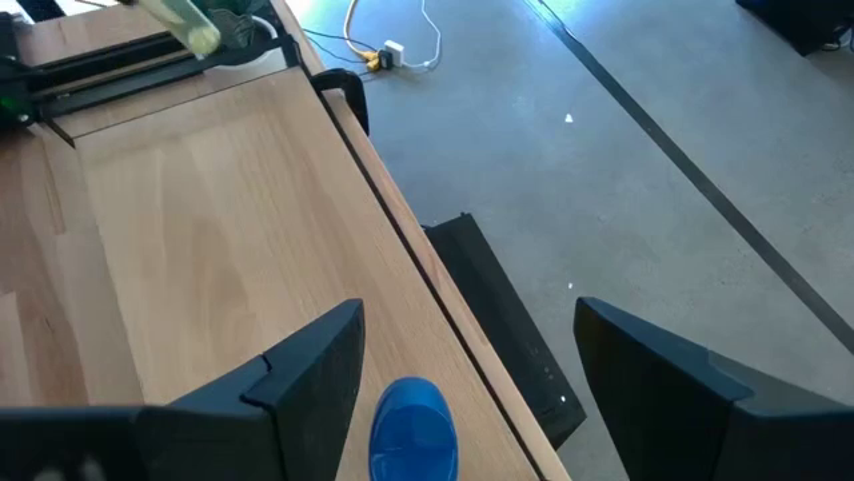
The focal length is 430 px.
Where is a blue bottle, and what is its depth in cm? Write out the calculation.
Location: (410, 428)
Opposite edges: (371, 428), (454, 428)
Span in pixels = 454 − 371 = 83 px
Real span ≈ 3.8 cm
Distance from the camera = focal length × real span ÷ span in pixels = 430 × 3.8 ÷ 83 = 19.7 cm
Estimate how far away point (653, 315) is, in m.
1.401
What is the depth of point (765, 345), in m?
1.390
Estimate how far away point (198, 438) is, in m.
0.042
